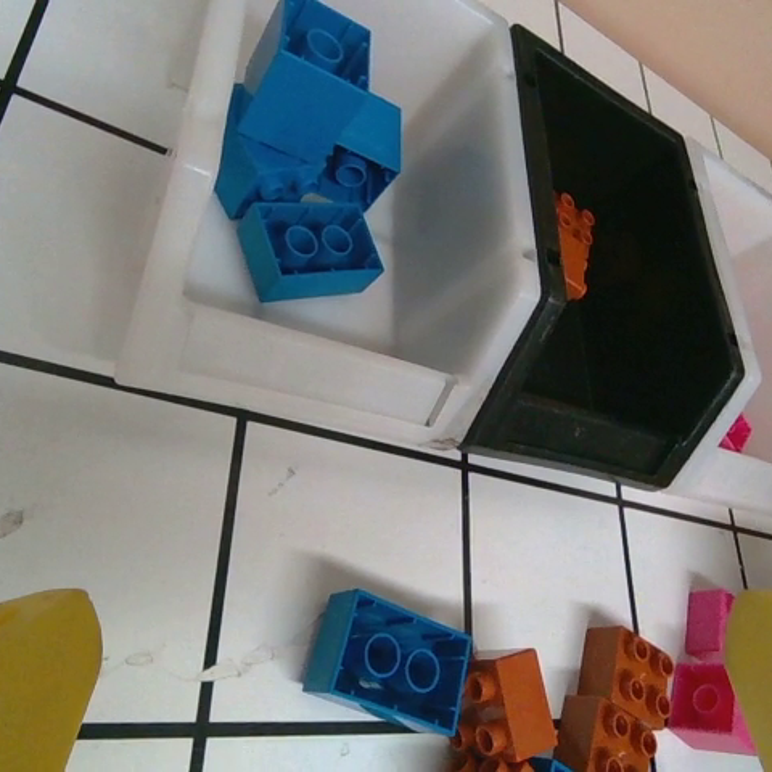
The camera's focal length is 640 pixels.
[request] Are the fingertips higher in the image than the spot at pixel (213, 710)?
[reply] yes
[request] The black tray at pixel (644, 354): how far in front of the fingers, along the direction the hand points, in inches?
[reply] 8.7 inches
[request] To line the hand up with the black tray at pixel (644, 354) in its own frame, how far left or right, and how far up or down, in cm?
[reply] 11.8 centimetres to the right, 5.2 centimetres down
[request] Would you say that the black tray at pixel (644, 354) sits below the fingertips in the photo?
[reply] no
